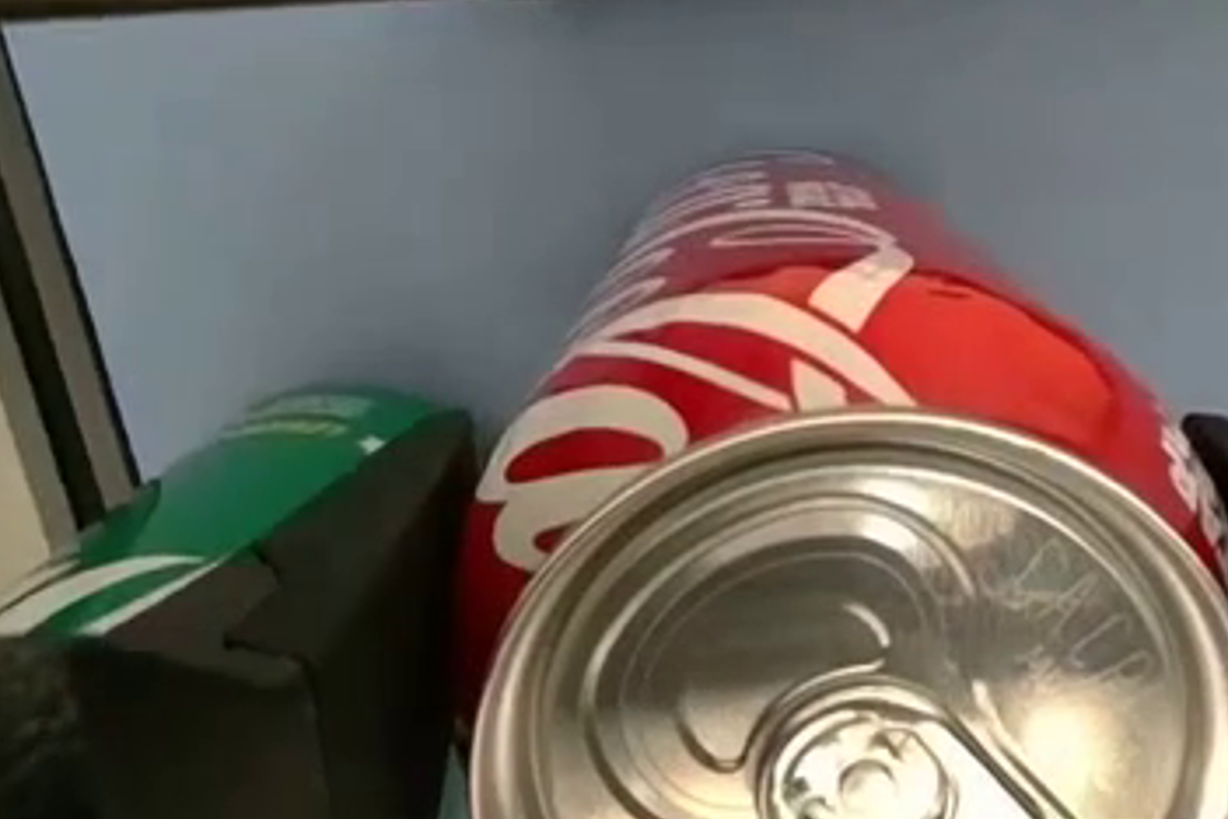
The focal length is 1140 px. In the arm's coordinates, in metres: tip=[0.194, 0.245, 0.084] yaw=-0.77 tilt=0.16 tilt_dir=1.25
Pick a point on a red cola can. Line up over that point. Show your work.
Red cola can: pixel (823, 589)
Going straight down, the gripper lands at: (845, 472)
Offset right in the picture: about -0.002 m
Offset up in the picture: about 0.006 m, ignoring height (the point only appears below the landing spot because of the viewpoint)
Picture right, in the arm's axes = (cos(yaw), sin(yaw)) = (cos(-0.77), sin(-0.77)) = (0.718, -0.696)
Picture up, in the arm's axes = (-sin(yaw), cos(yaw)) = (0.696, 0.718)
Move = offset right * picture right + offset up * picture up = -0.002 * (0.718, -0.696) + 0.006 * (0.696, 0.718) = (0.003, 0.006) m
Target = tip + move = (0.194, 0.245) + (0.003, 0.006) = (0.197, 0.251) m
Length of the move = sqrt(0.003^2 + 0.006^2) = 0.007 m
Lined up to begin with (within 0.02 m)? 0.007 < 0.02, so yes
